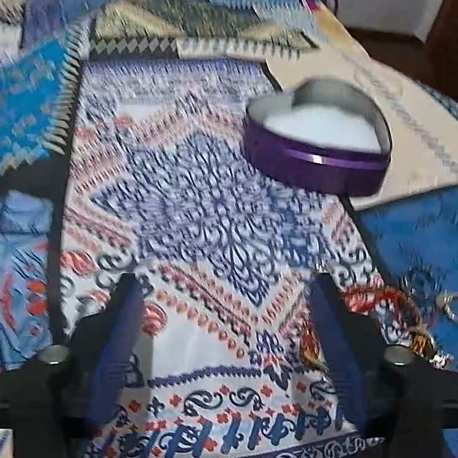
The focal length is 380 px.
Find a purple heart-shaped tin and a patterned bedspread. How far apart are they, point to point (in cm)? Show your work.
Purple heart-shaped tin: at (329, 170), depth: about 22.0 cm
Patterned bedspread: at (54, 148), depth: about 20.7 cm
Offset in the image plane: about 16.5 cm
Depth offset = 22.0 - 20.7 = 1.3 cm
Total distance = sqrt(offset in the image plane^2 + depth offset^2) = sqrt(16.5^2 + 1.3^2) = 16.6 cm
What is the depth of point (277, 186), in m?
0.236
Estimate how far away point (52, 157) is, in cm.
20.1
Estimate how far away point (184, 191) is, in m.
0.226
